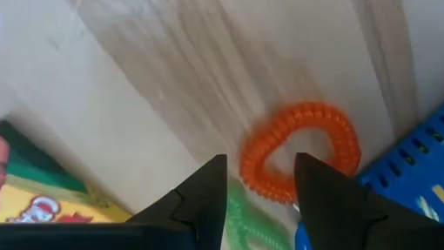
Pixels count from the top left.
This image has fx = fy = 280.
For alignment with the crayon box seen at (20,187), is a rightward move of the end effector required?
No.
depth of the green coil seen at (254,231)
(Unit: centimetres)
Approximately 15 centimetres.
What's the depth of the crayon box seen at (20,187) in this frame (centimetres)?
12 centimetres.
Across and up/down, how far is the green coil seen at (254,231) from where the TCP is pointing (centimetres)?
That's 0 centimetres to the left and 6 centimetres down.
